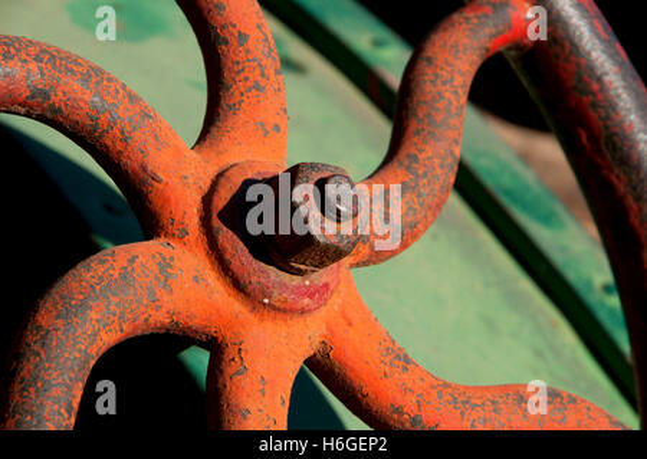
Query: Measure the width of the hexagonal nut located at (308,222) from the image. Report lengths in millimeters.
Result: about 27 mm
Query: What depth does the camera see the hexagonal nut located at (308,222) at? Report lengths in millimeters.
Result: about 367 mm
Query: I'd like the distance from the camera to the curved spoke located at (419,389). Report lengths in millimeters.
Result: about 401 mm
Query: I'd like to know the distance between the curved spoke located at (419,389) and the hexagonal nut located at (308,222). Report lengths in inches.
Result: about 2.5 in
